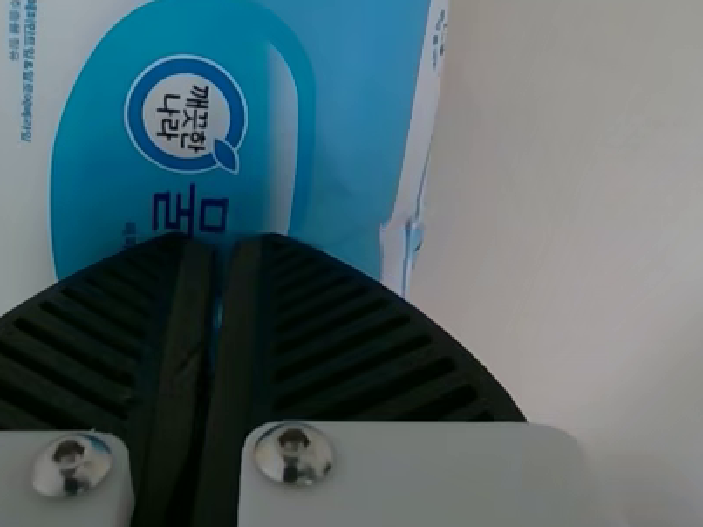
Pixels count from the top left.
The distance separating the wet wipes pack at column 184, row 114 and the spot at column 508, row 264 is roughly nine centimetres.
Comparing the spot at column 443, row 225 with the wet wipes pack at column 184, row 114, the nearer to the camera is the wet wipes pack at column 184, row 114.
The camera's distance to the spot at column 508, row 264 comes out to sixteen centimetres.
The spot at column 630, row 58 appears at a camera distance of fifteen centimetres.
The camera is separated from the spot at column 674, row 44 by fifteen centimetres.
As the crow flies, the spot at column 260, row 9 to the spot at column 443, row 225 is seven centimetres.
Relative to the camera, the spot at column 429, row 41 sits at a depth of eleven centimetres.
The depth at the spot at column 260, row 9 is ten centimetres.
